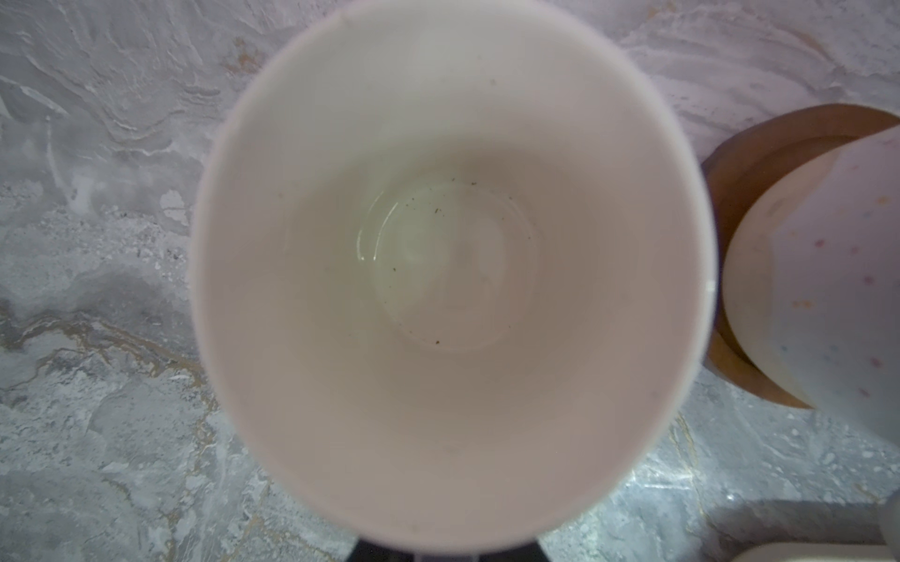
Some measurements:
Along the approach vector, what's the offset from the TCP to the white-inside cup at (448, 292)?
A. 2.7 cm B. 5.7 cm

B

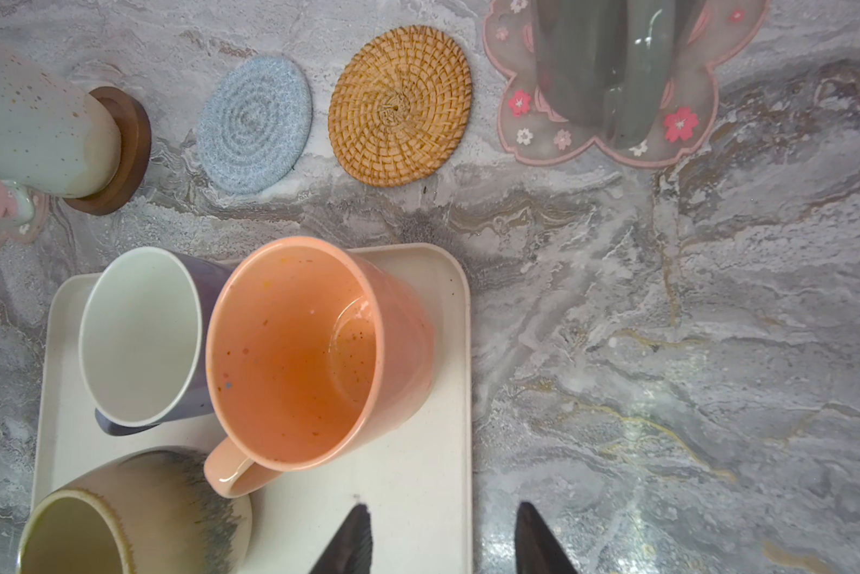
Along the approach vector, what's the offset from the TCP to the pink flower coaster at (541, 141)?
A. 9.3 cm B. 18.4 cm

B

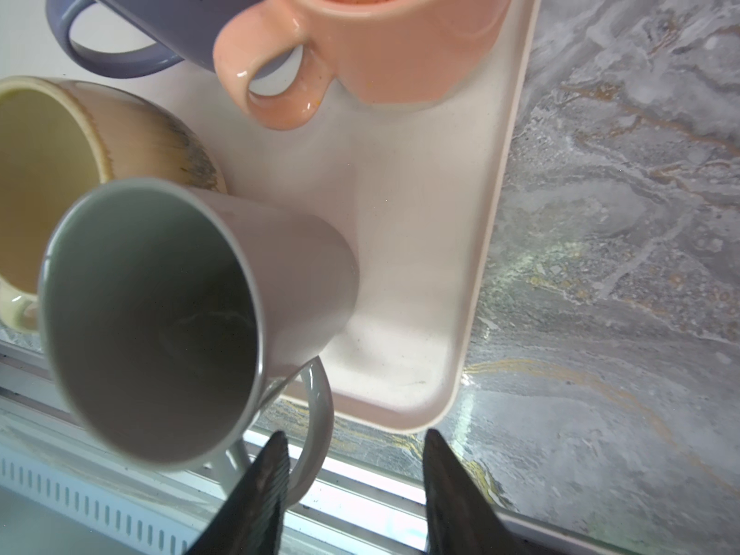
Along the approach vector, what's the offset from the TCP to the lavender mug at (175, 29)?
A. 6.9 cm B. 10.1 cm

B

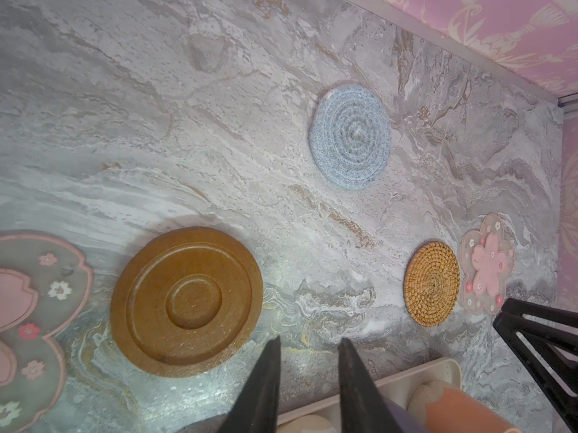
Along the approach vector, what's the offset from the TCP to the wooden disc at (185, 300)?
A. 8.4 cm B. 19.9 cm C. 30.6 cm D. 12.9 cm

A

